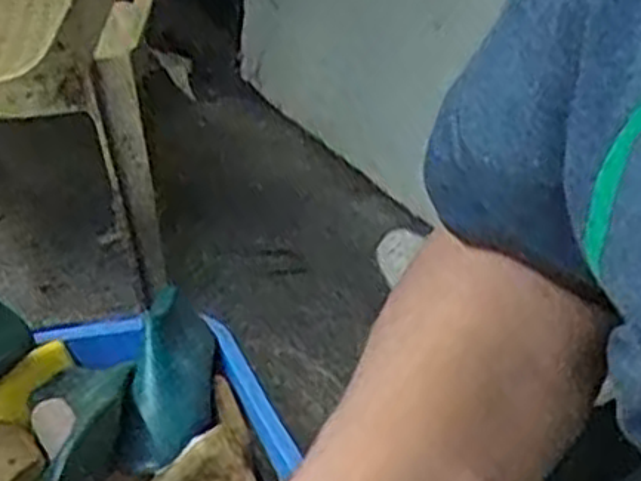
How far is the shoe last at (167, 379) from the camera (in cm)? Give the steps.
Opposite edges: (174, 286), (141, 472)
Real size ≈ 18.7 cm
Size in the image = sqrt((174 - 141)^2 + (472 - 286)^2) = 189 px
Focal length ≈ 960 px
Depth = focal length * real size / size in the image = 960 * 18.7 / 189 = 95.0 cm
